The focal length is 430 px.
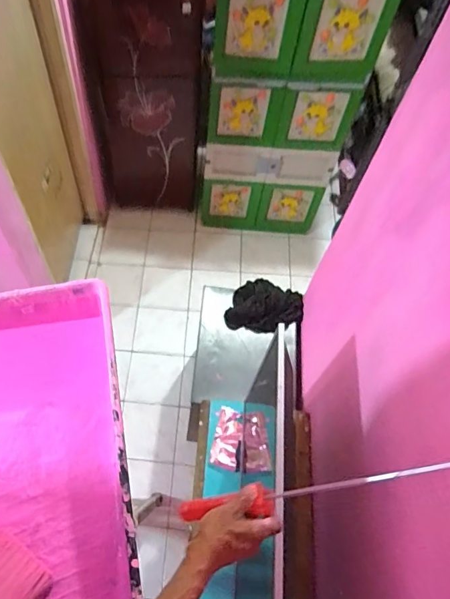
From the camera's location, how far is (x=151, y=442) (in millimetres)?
2269

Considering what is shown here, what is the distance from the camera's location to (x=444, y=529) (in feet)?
2.777

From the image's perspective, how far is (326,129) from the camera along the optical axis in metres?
2.606

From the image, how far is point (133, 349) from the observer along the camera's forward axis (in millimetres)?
2620

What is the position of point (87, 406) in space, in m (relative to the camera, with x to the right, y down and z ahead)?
(-0.136, 0.106, 0.389)

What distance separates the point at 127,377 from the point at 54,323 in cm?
215.1

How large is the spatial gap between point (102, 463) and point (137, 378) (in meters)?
2.218

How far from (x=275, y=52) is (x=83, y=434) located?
237.0 cm

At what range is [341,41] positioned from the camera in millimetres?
2260

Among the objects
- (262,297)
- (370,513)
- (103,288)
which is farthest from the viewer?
(262,297)

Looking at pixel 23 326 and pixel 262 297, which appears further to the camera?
pixel 262 297

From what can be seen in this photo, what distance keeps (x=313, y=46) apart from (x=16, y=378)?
2.306 meters

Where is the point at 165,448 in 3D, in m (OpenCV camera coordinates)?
(-0.345, 0.838, 2.258)

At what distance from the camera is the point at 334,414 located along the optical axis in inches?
62.22

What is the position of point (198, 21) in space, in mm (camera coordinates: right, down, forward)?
(-185, -1458, 2458)

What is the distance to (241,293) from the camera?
195.6 centimetres

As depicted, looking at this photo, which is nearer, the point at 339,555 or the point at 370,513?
the point at 370,513

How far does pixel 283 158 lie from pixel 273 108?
0.331m

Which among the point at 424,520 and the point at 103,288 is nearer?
the point at 103,288

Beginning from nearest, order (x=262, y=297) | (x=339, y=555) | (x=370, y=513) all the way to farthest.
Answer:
(x=370, y=513), (x=339, y=555), (x=262, y=297)

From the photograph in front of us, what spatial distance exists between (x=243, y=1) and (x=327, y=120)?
0.749 meters

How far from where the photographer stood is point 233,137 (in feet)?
8.945

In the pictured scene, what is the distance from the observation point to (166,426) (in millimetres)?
2323
